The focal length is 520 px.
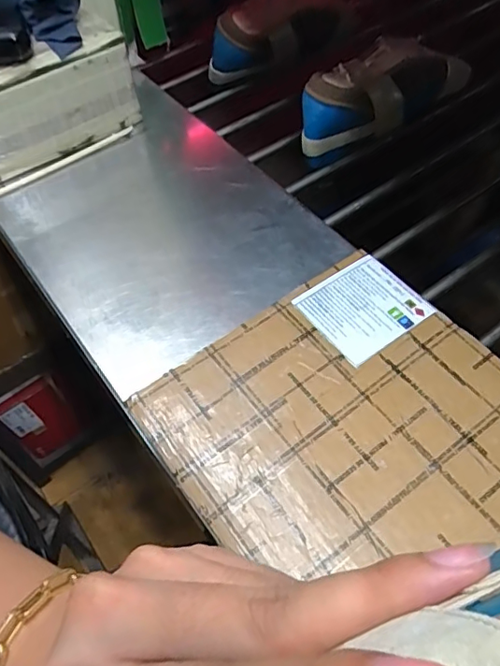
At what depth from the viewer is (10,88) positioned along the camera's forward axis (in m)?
0.471

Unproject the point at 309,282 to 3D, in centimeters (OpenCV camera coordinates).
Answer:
(4.9, -4.1, 42.6)

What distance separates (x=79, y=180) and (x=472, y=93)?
486mm

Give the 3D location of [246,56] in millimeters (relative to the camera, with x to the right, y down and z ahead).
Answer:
(-5, -342, 650)

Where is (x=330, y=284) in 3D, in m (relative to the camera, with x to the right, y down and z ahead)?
(0.065, -0.039, 0.423)

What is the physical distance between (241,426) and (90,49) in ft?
1.276

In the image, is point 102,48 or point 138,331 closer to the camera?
point 138,331

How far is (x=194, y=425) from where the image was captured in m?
0.360

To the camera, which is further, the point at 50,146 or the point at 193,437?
the point at 50,146

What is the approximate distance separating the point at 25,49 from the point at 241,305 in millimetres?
313

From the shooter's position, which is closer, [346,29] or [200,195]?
[200,195]

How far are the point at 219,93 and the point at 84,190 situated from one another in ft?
0.788

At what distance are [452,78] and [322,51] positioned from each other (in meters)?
0.190

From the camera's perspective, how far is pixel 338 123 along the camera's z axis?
54.5 cm

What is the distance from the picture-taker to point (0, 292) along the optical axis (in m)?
0.728

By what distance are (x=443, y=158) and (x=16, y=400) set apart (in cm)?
81.0

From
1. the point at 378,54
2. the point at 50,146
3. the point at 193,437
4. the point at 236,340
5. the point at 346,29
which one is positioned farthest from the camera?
the point at 346,29

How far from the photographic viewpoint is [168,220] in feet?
1.610

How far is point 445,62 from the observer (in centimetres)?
59.9

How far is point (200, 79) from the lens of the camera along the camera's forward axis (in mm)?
707

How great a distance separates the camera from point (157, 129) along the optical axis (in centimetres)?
58.1

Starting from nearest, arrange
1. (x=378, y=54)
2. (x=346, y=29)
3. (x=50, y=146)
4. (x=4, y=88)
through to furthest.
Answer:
1. (x=4, y=88)
2. (x=50, y=146)
3. (x=378, y=54)
4. (x=346, y=29)

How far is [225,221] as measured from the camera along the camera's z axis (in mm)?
488
